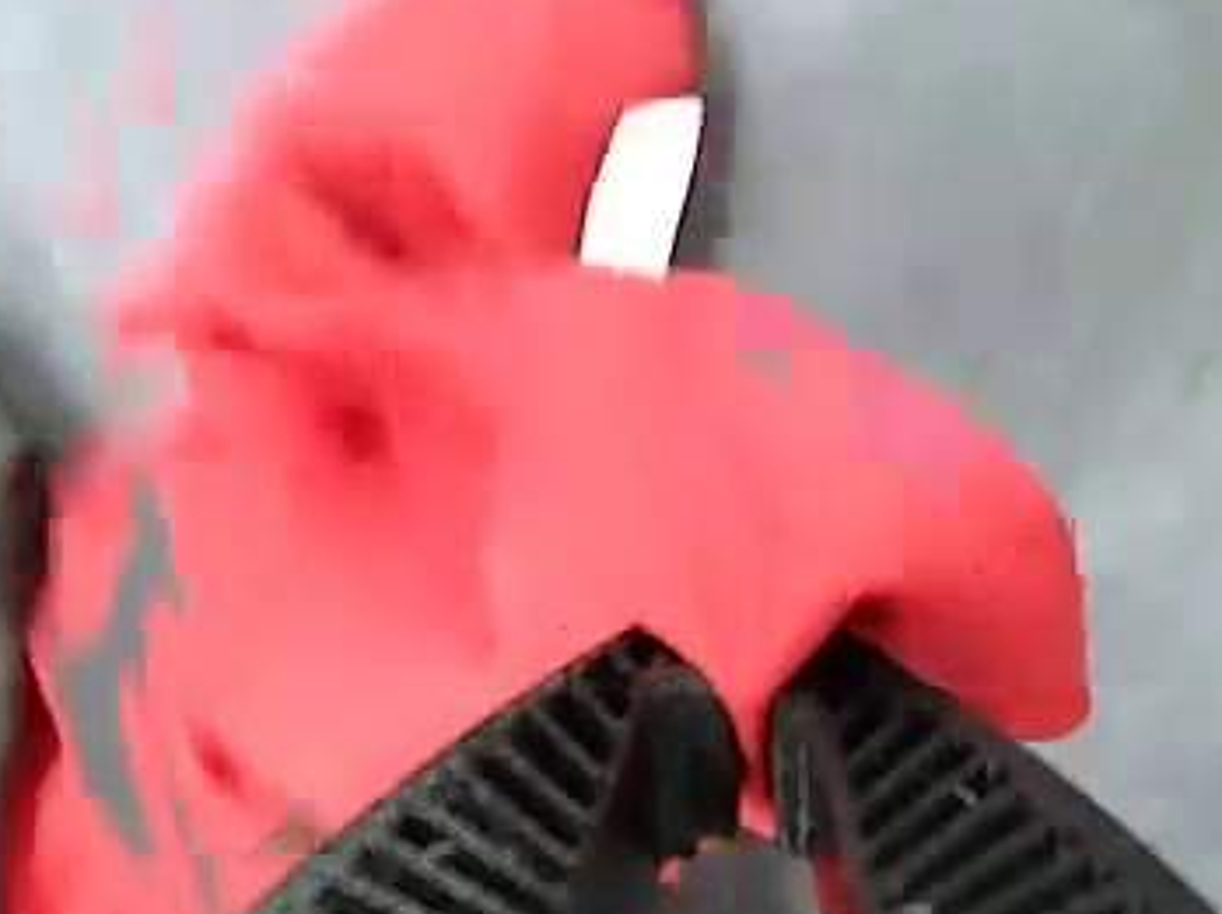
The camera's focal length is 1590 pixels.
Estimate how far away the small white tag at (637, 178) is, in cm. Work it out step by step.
Physical size ≈ 1.6 cm
Edge pixels: (600, 169), (688, 192)
Apparent size = sqrt((688 - 600)^2 + (192 - 169)^2) = 91 px
Distance from the camera = focal length * physical size / apparent size = 1590 * 1.6 / 91 = 28.0 cm
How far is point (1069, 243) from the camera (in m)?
0.29
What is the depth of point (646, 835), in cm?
11.9
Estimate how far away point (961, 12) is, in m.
0.29
